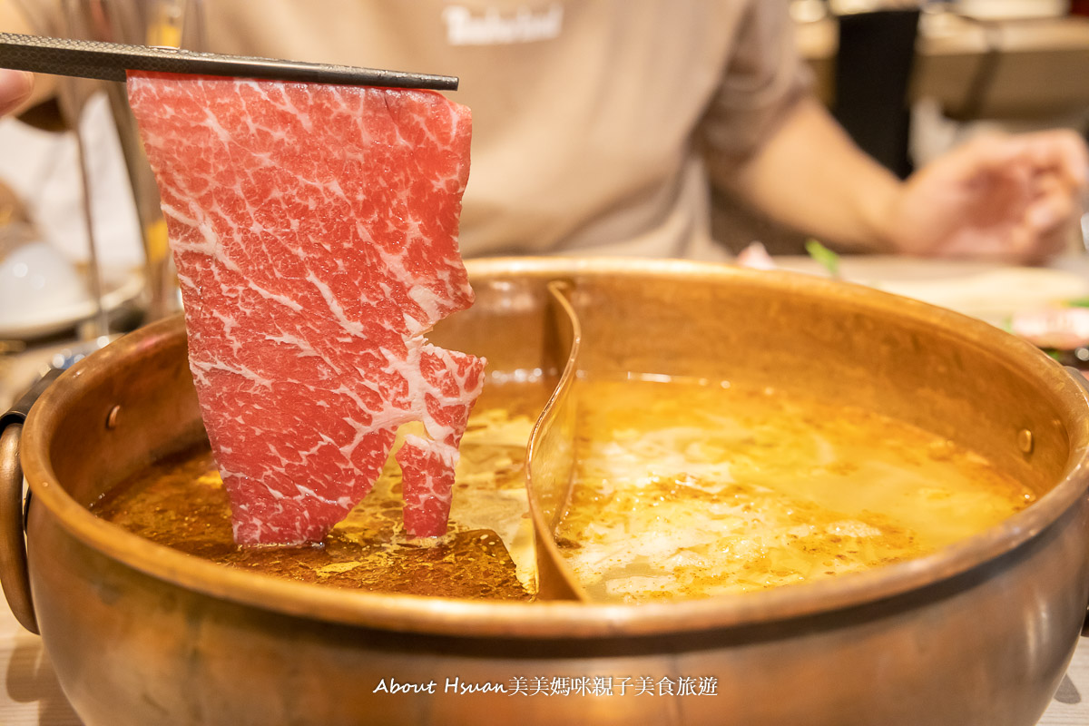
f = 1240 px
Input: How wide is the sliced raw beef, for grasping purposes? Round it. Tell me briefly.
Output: From the image, the width of the sliced raw beef is estimated at 3 inches.
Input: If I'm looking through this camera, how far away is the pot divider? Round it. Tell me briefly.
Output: The range from the camera to the pot divider is 15 inches.
